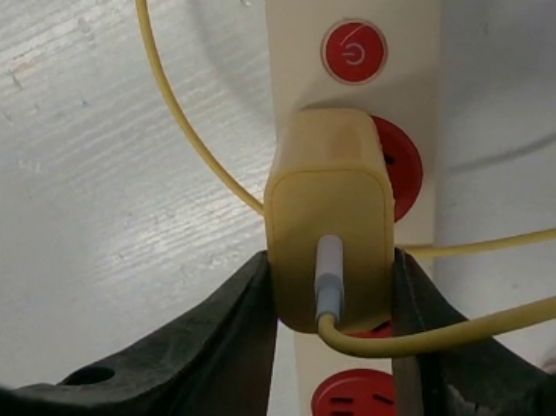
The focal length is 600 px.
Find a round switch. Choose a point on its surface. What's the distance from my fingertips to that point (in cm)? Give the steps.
Where the fingertips would meet: pixel (333, 266), depth ≈ 14.9 cm
Round switch: pixel (352, 54), depth ≈ 15.6 cm
Forward = object depth − fingertip depth = 15.6 − 14.9 = 0.7 cm
Right of the fingertips ≈ 0.5 cm
Down from the fingertips ≈ -5.4 cm
Total distance = √(forward² + right² + down²) = √(0.7² + 0.5² + (-5.4)²) = 5.5 cm
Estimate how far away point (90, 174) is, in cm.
20.7
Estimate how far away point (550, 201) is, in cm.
20.5
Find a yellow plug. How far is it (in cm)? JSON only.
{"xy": [332, 188], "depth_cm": 12.8}
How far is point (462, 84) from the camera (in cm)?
18.8
